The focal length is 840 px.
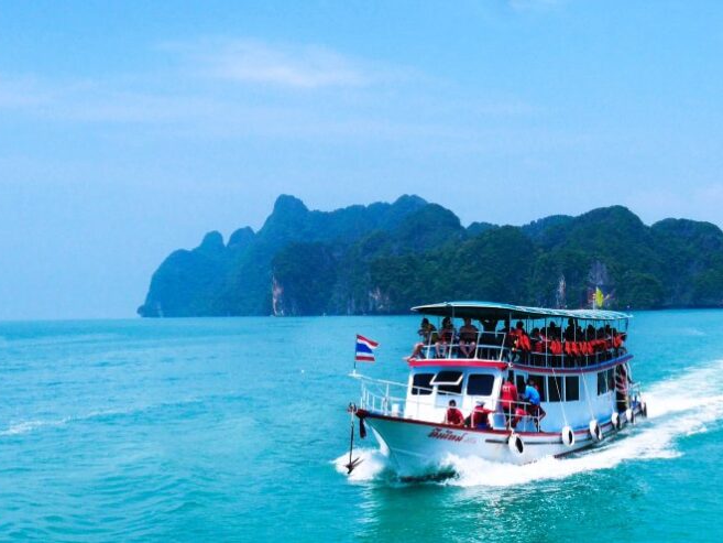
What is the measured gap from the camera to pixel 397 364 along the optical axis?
57.6m

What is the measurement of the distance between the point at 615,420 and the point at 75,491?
18.0 metres

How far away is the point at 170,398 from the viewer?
44722mm

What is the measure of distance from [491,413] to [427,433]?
7.57ft

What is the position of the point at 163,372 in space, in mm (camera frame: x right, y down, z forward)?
(-13777, 7106, 60375)

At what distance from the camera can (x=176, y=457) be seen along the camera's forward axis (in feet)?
93.7

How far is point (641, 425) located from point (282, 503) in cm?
1655

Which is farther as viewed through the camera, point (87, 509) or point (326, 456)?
point (326, 456)

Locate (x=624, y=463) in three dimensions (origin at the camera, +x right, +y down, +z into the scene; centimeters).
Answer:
(818, 597, 2557)

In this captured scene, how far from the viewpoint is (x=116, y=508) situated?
22323 millimetres

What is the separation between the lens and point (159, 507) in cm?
2239

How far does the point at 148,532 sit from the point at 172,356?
59.3 metres

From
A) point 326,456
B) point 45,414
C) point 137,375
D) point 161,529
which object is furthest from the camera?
point 137,375

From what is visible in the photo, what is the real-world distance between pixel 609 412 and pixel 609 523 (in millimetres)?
11012

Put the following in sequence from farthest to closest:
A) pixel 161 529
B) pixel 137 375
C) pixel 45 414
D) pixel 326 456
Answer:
pixel 137 375
pixel 45 414
pixel 326 456
pixel 161 529

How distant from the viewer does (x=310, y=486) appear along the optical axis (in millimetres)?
24106

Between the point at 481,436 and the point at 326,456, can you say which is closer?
the point at 481,436

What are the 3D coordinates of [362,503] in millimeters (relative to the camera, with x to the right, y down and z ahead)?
(48, 6061, 22017)

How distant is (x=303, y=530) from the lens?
2005cm

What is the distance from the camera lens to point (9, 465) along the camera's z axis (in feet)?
92.1

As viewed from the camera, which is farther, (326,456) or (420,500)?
(326,456)

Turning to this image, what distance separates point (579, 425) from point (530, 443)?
4.32 metres

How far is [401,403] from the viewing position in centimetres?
3658
